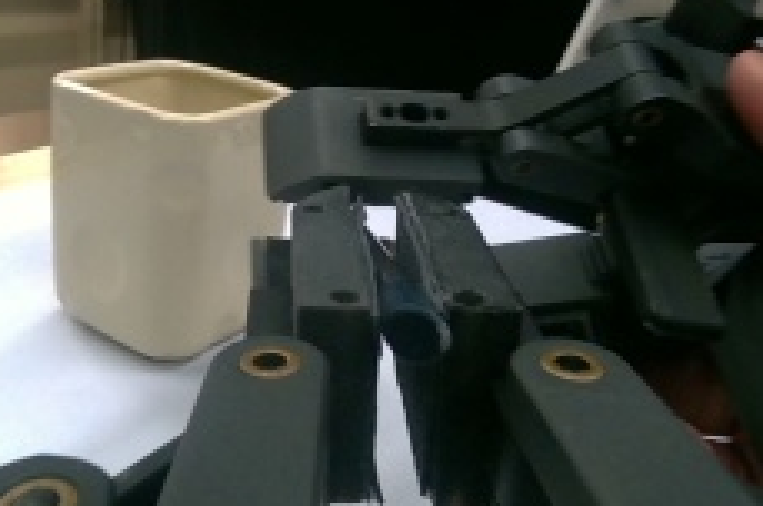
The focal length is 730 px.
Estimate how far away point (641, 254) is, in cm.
13.8
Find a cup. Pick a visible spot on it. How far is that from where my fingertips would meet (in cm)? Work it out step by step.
Where the fingertips would meet: at (367, 259), depth ≈ 11.2 cm
Cup: at (164, 204), depth ≈ 26.7 cm
Ahead = object depth − fingertip depth = 26.7 − 11.2 = 15.5 cm
Right of the fingertips ≈ -6.1 cm
Down from the fingertips ≈ -1.8 cm
Straight-line distance = √(ahead² + right² + down²) = √(15.5² + (-6.1)² + (-1.8)²) = 16.8 cm
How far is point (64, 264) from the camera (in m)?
0.307
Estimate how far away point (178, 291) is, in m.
0.284
